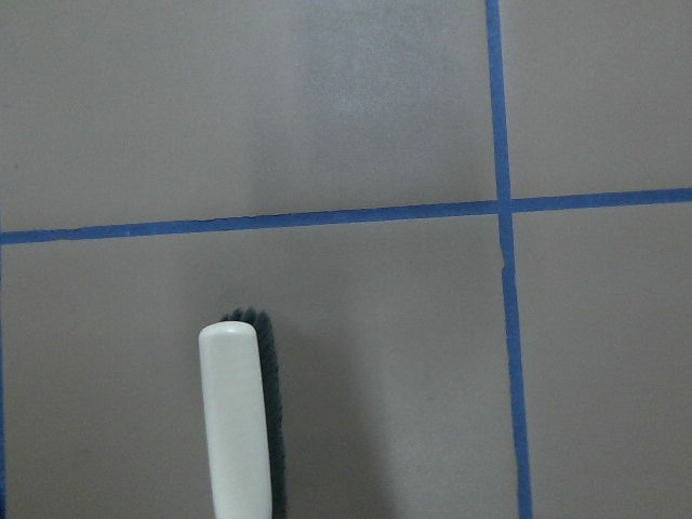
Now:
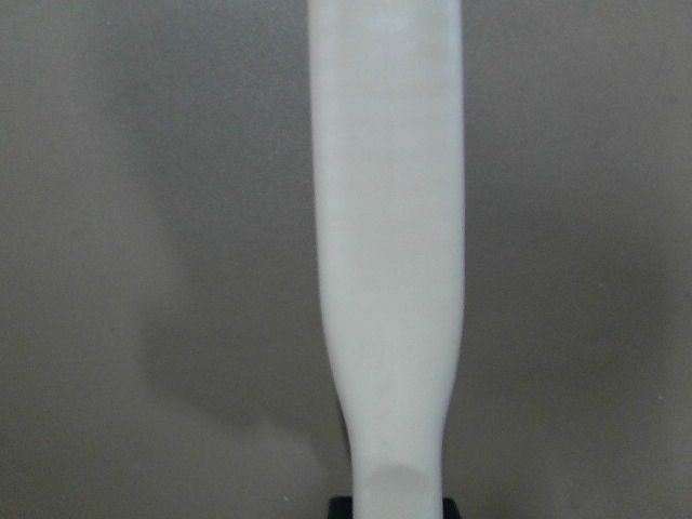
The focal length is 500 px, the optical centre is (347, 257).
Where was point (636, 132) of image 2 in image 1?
[412, 413]
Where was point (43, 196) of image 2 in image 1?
[121, 409]
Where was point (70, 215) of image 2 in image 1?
[132, 420]
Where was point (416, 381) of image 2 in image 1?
out of view
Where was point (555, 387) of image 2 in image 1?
out of view
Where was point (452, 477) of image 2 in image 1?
out of view
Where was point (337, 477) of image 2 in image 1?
out of view
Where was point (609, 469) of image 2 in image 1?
out of view
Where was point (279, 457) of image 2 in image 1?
out of view
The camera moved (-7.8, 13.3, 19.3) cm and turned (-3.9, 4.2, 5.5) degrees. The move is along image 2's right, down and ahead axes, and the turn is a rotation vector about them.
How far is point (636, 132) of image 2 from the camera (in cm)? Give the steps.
In image 1: (412, 413)
Lens distortion: small
Without the rotation = (412, 413) rotated by (3.9, -4.2, -5.5) degrees = (387, 370)
Parallax in x = 387 - 636 = -249 px
Pixels from centre = 387 - 347 = 40 px
Depth = (focal length * move right - pixels from centre * move ahead) / parallax = (500 * (-7.8) - 40 * 19.3) / (-249) = (-3900 - 772) / (-249) = -4672 / (-249) = 18.8 cm
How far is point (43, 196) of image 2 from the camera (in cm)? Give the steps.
In image 1: (121, 409)
Lens distortion: small
Without the rotation = (121, 409) rotated by (3.9, -4.2, -5.5) degrees = (95, 400)
Parallax in y = 400 - 196 = 204 px
Pixels from centre = 400 - 257 = 143 px
Depth = (focal length * move down - pixels from centre * move ahead) / parallax = (500 * 13.3 - 143 * 19.3) / 204 = (6650 - 2759.9) / 204 = 3890.1 / 204 = 19.1 cm
